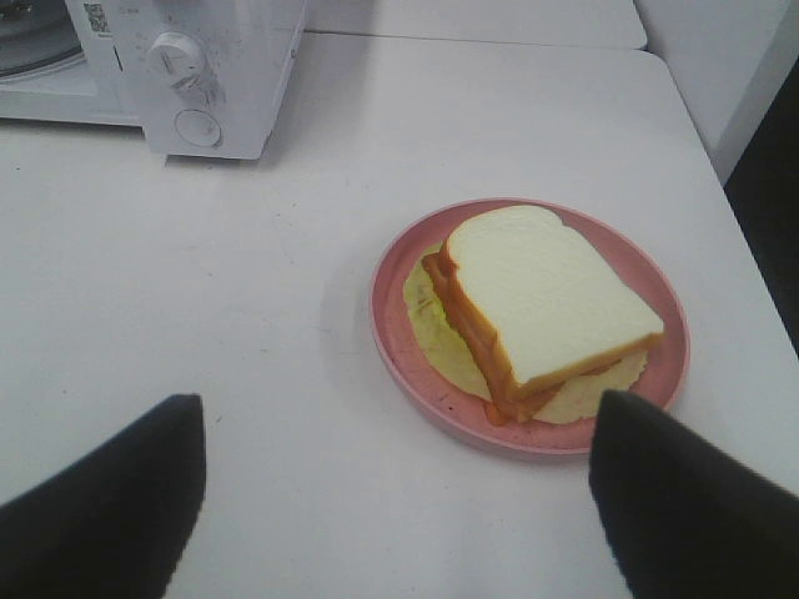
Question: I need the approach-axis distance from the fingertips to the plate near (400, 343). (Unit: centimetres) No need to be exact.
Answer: 26 cm

